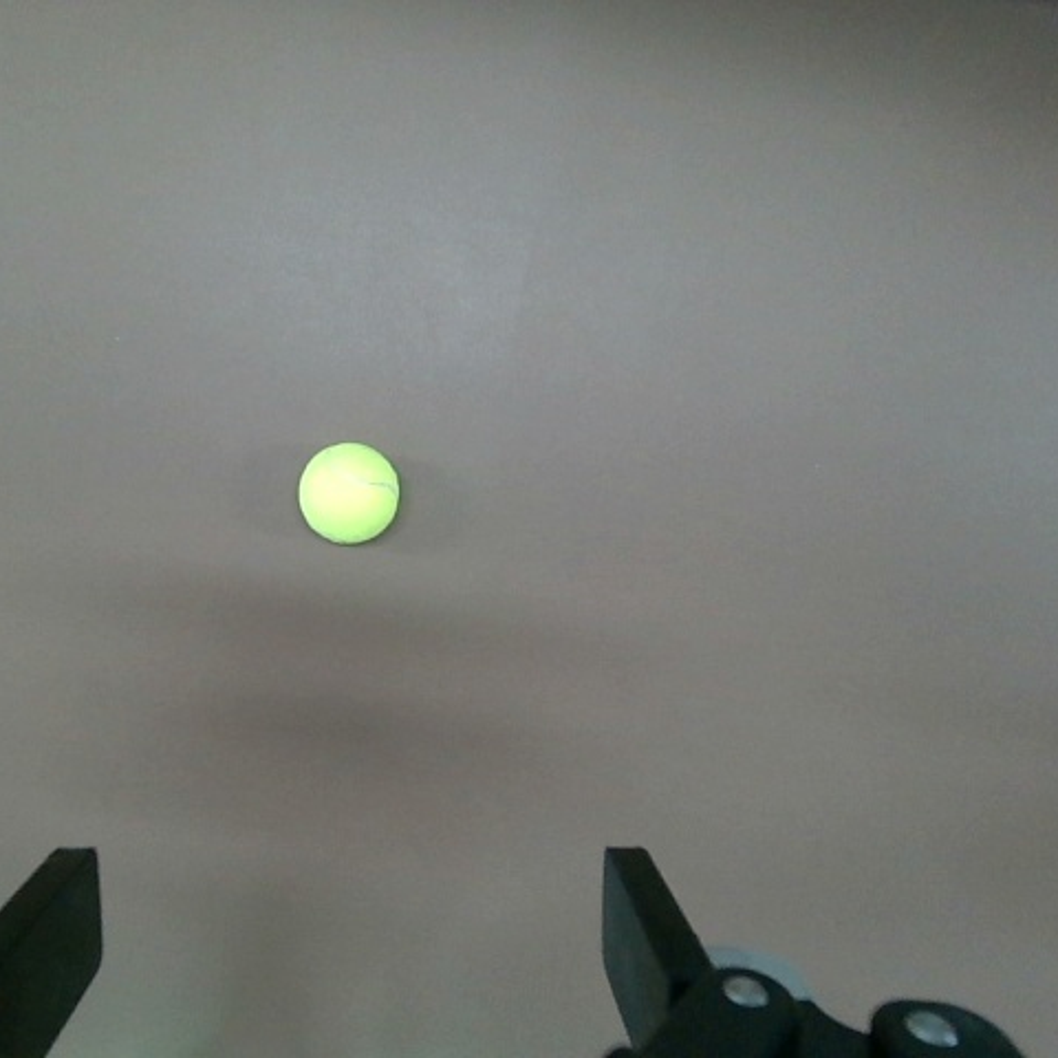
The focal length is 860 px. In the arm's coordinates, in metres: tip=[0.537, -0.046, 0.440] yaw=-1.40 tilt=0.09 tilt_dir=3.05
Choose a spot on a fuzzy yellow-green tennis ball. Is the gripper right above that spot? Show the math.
Fuzzy yellow-green tennis ball: at (349, 490)
Spot straight below the gripper: (409, 514)
Error right in the image ≈ -0.035 m
Error up in the image ≈ 0.024 m
Image right, in the arm's axes = (cos(yaw), sin(yaw)) = (cos(-1.40), sin(-1.40)) = (0.170, -0.985)
Image up, in the arm's axes = (-sin(yaw), cos(yaw)) = (0.985, 0.170)
Move = error right × image right + error up × image up = -0.035 × (0.170, -0.985) + 0.024 × (0.985, 0.170) = (0.018, 0.039) m
Target = tip + move = (0.537, -0.046) + (0.018, 0.039) = (0.555, -0.007) m
Length of the move = √(0.018² + 0.039²) = 0.043 m
Lined up (within 0.02 m)? 0.043 ≥ 0.02, so no
